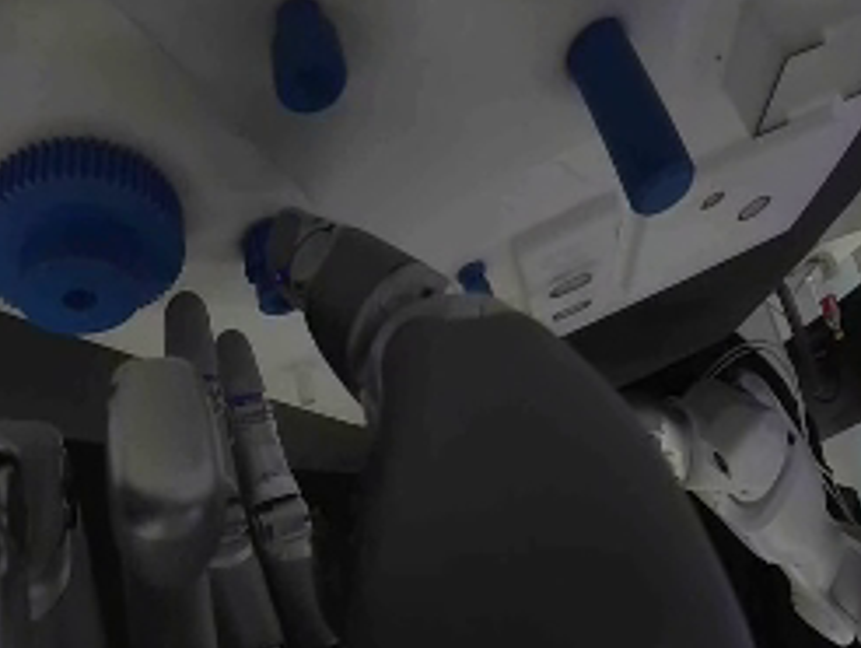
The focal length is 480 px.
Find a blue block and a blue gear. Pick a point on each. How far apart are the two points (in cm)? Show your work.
Blue block: pixel (652, 169), depth: about 8.8 cm
Blue gear: pixel (75, 232), depth: about 10.6 cm
Offset across the image: about 13.7 cm
Depth offset = 10.6 - 8.8 = 1.8 cm
Distance = sqrt(offset across the image^2 + depth offset^2) = sqrt(13.7^2 + 1.8^2) = 13.8 cm
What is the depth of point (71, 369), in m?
0.19
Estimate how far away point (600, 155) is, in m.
0.16
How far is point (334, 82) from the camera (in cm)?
7.8
